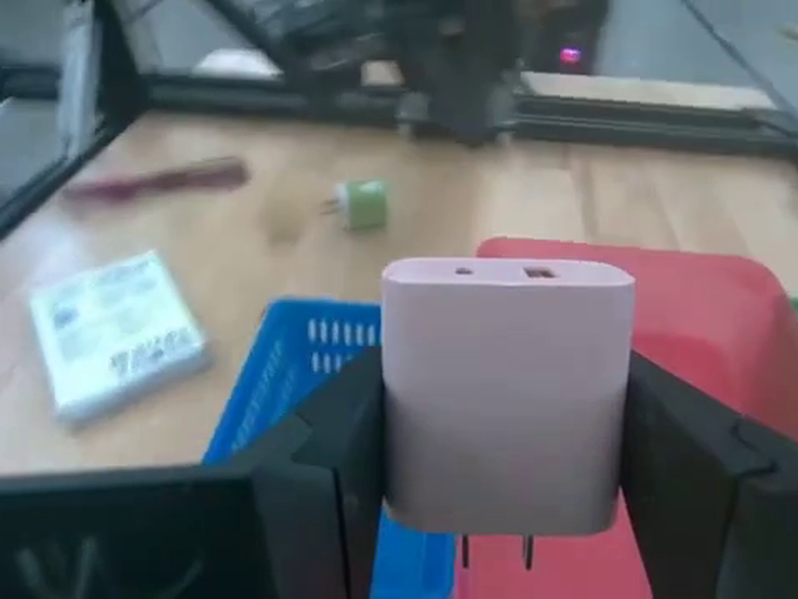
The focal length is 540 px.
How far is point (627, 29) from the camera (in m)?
3.316
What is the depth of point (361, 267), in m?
0.421
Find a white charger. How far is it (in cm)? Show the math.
Pixel: (507, 330)
Edges: (388, 394), (625, 399)
Apparent size = √((625 - 388)² + (399 - 394)²) = 237 px
True size ≈ 3.8 cm
Distance from the camera = focal length · true size / apparent size = 540 · 3.8 / 237 = 8.7 cm
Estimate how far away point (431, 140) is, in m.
0.578
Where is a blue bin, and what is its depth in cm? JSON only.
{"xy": [315, 331], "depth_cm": 31.8}
